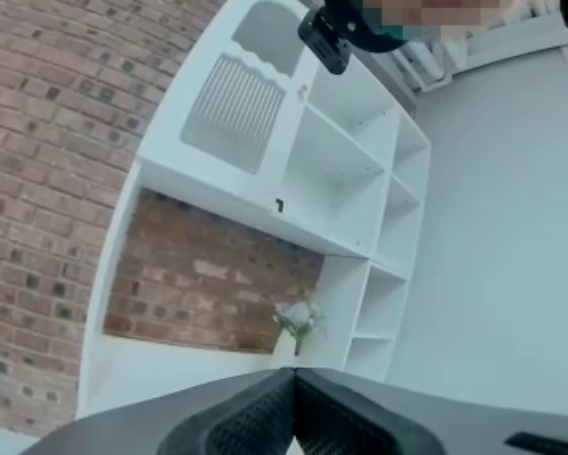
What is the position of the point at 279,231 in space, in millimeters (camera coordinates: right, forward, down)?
(-15, 766, 12)

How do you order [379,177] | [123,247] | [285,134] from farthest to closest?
[379,177], [123,247], [285,134]

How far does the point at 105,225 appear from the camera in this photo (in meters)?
0.617

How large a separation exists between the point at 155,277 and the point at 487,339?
1.391 meters

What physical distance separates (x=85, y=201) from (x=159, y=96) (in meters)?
0.405

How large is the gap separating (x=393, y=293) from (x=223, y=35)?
40.80 inches

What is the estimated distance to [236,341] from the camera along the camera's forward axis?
2.667 feet

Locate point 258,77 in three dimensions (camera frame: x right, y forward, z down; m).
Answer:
(-0.063, 0.535, -0.364)

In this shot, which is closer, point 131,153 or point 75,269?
point 75,269

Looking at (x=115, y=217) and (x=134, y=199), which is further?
(x=134, y=199)

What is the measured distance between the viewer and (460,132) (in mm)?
1249

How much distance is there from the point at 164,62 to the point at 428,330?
1.645 meters

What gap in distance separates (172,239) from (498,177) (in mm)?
1535

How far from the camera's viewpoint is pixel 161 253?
695 millimetres

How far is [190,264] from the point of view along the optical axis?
2.432 feet

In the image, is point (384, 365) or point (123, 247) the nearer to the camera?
point (123, 247)

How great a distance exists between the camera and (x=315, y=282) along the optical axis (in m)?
1.016

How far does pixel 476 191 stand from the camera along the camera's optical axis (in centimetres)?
109.1

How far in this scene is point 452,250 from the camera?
111.2cm

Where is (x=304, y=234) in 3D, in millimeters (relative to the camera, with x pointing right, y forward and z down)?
(59, 686, 20)

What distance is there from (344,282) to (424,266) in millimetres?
702

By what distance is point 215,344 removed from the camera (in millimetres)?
769

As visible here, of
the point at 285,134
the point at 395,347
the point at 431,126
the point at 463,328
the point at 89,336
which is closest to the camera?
the point at 89,336
